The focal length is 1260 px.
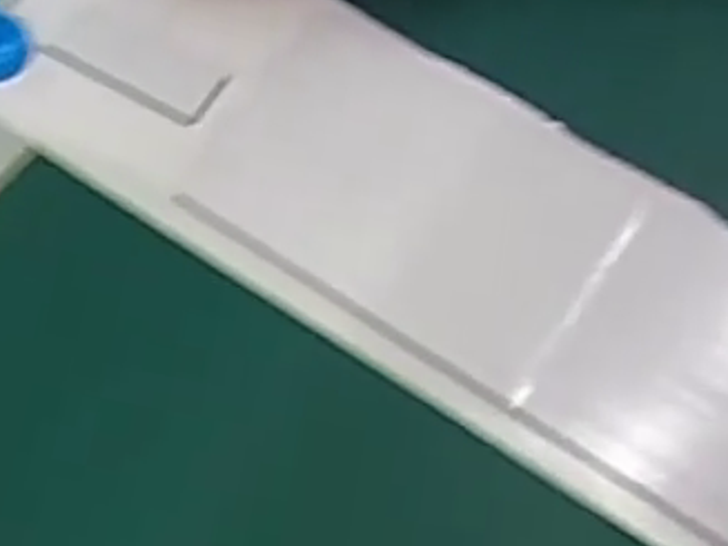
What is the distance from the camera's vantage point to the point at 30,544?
0.288 metres

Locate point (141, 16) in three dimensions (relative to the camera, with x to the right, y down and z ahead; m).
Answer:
(-0.061, -0.070, 0.344)

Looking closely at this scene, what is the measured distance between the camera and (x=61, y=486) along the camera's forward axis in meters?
0.293

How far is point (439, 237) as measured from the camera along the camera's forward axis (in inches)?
12.13

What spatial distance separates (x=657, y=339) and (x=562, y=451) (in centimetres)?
3.8

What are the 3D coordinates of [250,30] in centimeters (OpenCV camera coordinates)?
(-3.1, -6.6, 34.0)

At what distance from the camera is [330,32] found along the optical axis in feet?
1.105

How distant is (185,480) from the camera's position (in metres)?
0.296

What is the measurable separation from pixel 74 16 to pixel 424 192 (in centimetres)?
11.1

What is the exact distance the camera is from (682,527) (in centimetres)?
27.7

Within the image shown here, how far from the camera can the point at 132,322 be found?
11.96 inches

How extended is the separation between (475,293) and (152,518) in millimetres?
92

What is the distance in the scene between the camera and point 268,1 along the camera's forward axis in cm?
34.5

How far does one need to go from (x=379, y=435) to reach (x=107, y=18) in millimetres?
139

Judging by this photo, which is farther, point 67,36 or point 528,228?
point 67,36

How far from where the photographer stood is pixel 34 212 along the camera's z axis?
0.315 m

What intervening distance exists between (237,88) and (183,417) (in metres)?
0.089

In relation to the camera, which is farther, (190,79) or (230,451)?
(190,79)

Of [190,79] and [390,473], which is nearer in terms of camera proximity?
[390,473]

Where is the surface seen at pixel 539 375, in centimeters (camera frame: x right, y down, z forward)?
(4.1, 2.4, 29.5)

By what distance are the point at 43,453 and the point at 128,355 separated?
1.14 inches
